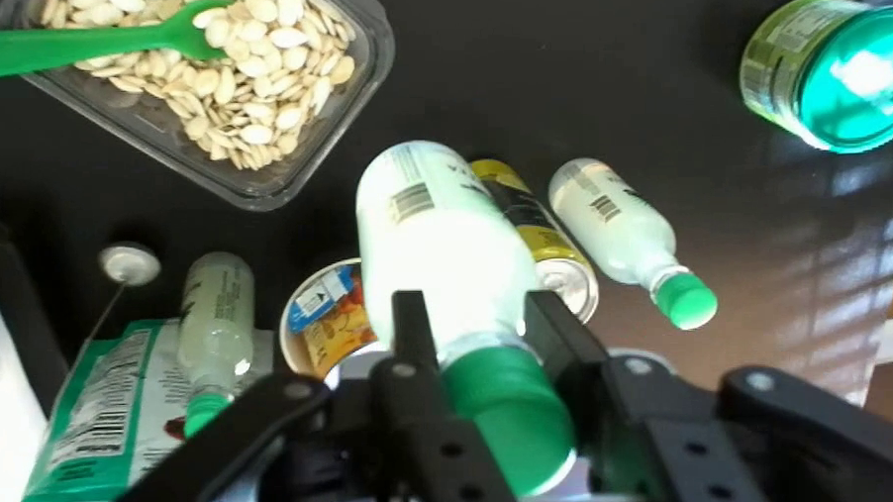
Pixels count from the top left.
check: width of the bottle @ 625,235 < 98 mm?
Yes
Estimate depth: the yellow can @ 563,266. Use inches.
15.8 in
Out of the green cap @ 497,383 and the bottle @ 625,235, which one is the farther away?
The bottle
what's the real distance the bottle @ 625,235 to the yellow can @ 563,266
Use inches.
2.2 in
